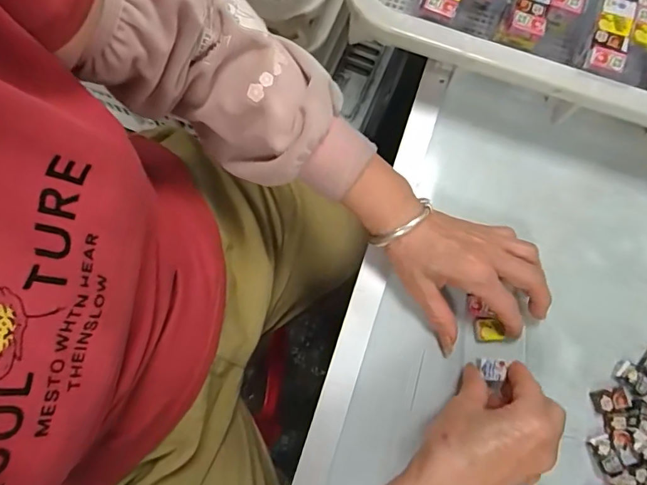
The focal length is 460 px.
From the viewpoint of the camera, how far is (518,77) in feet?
1.21

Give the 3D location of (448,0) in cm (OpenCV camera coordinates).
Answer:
(10.1, -19.5, 37.2)

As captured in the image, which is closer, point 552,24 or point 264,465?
point 552,24

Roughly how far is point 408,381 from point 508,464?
4.40 inches

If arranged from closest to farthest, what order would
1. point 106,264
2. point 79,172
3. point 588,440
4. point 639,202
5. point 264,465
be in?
point 79,172
point 106,264
point 588,440
point 639,202
point 264,465

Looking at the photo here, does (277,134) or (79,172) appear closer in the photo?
(79,172)

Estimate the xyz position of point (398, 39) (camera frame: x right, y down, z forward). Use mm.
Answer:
(61, -166, 379)

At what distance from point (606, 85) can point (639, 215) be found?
127 millimetres

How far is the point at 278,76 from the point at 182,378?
23.0 cm

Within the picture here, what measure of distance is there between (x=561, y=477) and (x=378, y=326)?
18.4 cm

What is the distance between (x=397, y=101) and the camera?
3.111ft

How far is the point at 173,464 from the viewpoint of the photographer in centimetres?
38.6

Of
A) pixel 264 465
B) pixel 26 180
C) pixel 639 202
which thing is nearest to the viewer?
pixel 26 180

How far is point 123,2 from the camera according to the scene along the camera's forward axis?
24.4 cm

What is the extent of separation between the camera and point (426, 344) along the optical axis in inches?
15.14

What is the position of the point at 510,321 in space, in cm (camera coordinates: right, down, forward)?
(14.6, 6.1, 36.0)

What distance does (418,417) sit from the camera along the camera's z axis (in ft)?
1.22

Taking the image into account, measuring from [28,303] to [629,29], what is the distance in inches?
17.87

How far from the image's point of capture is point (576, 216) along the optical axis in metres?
0.41

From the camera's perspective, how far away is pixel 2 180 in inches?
7.52

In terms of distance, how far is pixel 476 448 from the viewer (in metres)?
0.28

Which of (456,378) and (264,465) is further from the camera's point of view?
(264,465)

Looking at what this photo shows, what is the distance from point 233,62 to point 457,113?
225 millimetres
